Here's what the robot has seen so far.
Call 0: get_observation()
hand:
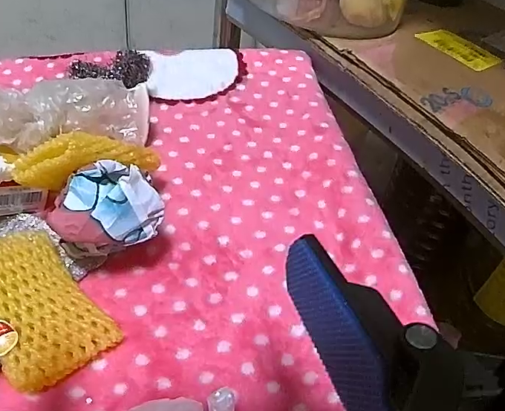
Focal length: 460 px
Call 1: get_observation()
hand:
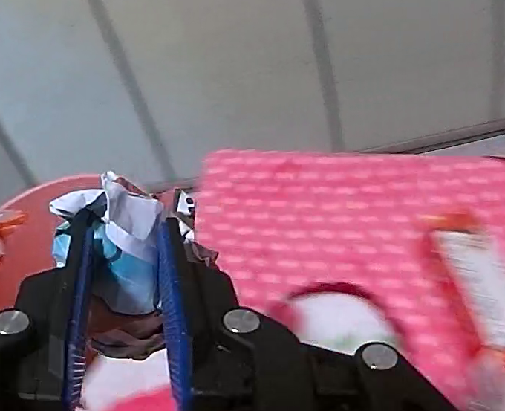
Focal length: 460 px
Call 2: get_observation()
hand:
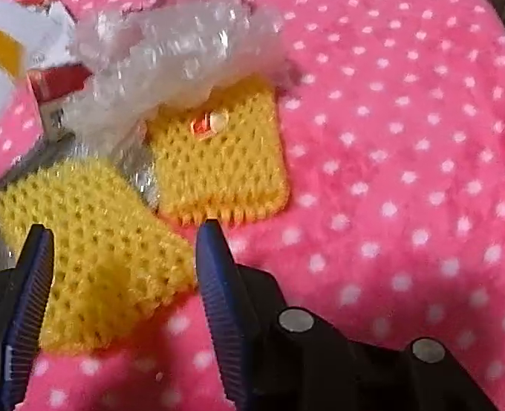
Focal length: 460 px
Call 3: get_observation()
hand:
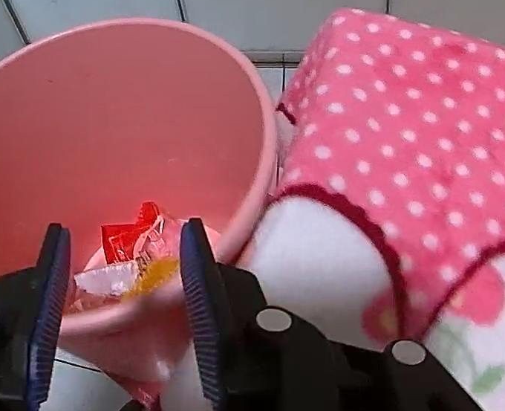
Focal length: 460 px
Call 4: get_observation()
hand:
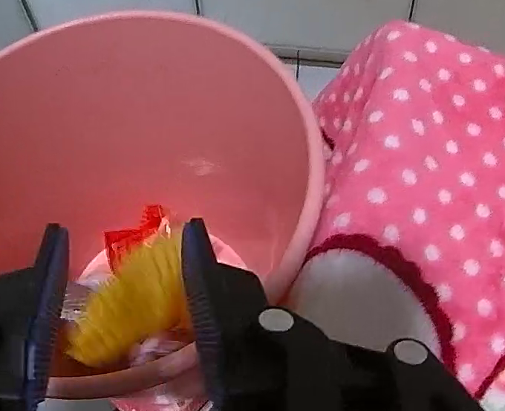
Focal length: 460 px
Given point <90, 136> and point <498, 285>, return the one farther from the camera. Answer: Point <90, 136>.
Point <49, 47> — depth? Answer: About 25.3 cm.
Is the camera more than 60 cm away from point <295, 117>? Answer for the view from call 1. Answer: Yes.
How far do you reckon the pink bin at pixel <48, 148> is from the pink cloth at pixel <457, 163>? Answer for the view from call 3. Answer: About 29.1 cm.
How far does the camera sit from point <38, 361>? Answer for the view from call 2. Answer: About 15.6 cm.
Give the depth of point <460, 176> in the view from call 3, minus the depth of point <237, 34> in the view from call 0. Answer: -36.6 cm.
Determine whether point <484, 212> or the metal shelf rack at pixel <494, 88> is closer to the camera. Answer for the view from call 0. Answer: Point <484, 212>.
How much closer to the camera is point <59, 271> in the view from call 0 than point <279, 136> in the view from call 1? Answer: 76.5 cm.
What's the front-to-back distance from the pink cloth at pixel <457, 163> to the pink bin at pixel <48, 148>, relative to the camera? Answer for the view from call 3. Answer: About 11.4 cm.
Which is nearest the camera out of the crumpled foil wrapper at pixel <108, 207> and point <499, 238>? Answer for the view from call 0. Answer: The crumpled foil wrapper at pixel <108, 207>.
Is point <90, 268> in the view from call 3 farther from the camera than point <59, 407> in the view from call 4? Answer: No.
